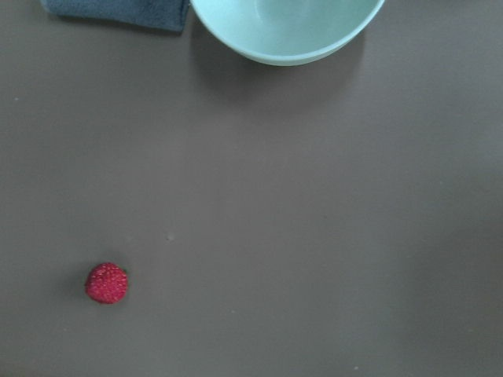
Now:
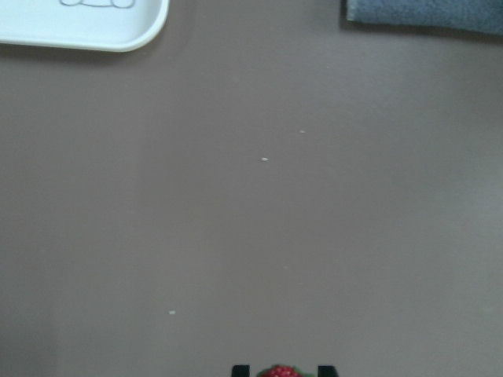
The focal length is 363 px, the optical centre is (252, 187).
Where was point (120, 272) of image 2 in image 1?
out of view
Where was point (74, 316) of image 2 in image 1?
out of view
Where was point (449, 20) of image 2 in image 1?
[112, 15]
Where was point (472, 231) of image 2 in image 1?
[124, 177]
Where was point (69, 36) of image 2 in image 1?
out of view
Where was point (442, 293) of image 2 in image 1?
[100, 221]
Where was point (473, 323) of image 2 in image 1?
[119, 244]
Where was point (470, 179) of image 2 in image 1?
[126, 138]
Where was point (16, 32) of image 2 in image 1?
out of view
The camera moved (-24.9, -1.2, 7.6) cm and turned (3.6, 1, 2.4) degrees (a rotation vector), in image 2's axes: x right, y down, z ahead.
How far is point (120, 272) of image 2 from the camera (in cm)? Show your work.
Match in image 1: out of view, so can't triangulate
Estimated depth ≈ 25.3 cm
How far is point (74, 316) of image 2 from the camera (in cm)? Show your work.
Match in image 1: out of view, so can't triangulate
Estimated depth ≈ 25.5 cm
